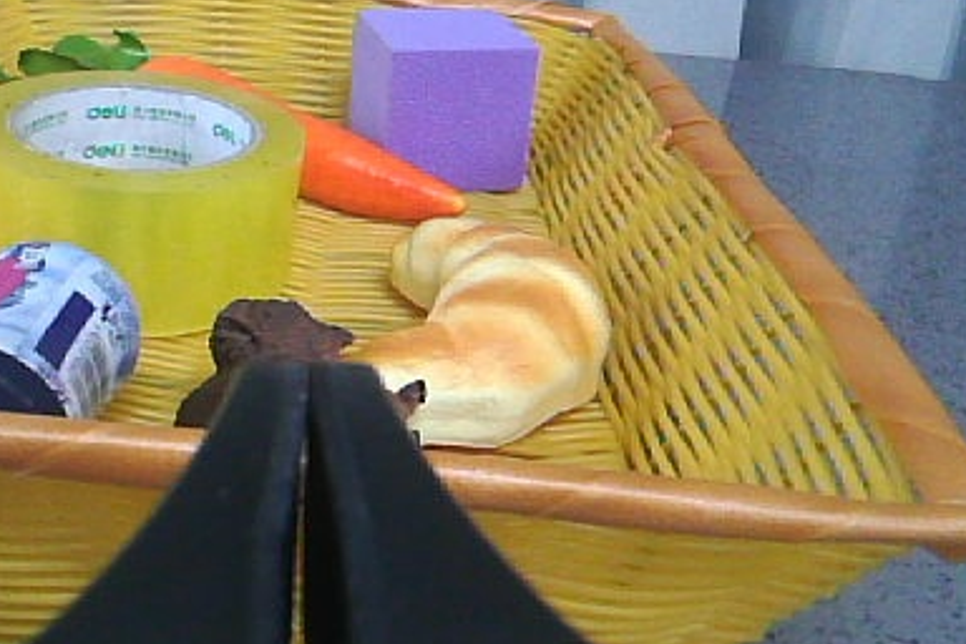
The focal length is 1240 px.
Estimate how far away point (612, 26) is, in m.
0.542
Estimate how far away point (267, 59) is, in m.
0.555
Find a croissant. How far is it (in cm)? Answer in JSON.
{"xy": [509, 343], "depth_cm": 31.9}
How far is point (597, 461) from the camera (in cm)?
32.3
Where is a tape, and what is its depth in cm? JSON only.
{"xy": [169, 174], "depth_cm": 36.5}
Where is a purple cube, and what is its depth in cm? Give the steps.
Position in the image: (444, 79)
Edge pixels: (353, 85), (530, 105)
Apparent span = sqrt((530 - 353)^2 + (105 - 85)^2) = 178 px
Real span ≈ 7.3 cm
Distance = focal length * real span / apparent span = 1240 * 7.3 / 178 = 50.9 cm
